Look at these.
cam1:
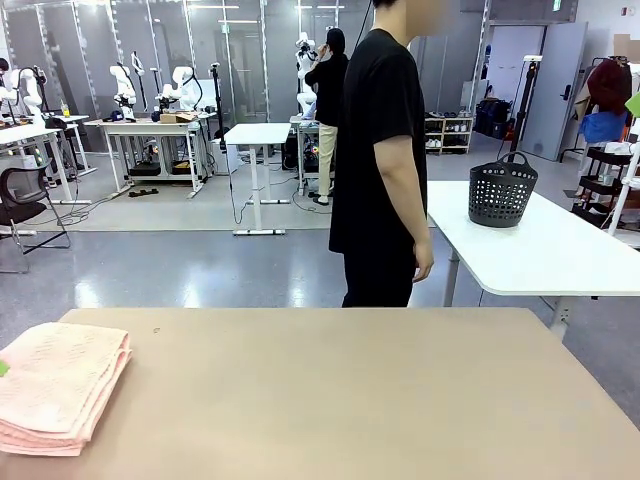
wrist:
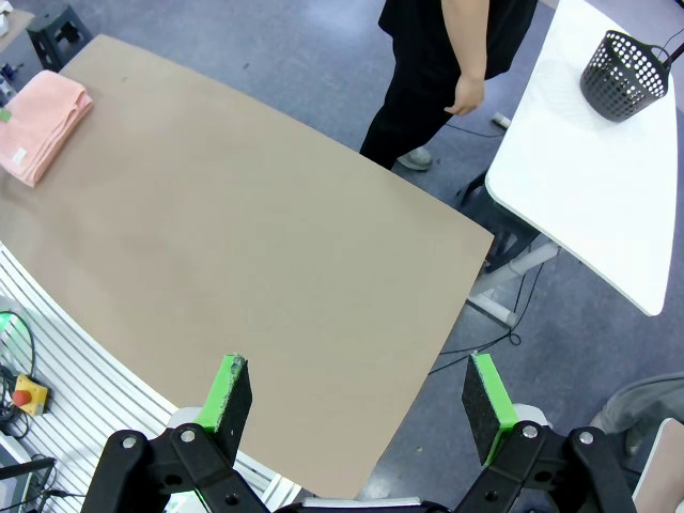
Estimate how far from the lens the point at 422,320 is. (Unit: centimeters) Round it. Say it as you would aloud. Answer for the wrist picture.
Sixty-nine centimetres.
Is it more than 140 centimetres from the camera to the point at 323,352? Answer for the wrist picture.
No.
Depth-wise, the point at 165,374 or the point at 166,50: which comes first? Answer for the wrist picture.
The point at 165,374.
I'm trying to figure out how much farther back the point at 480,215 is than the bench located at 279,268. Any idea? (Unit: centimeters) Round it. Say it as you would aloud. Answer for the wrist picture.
Seventy-three centimetres.
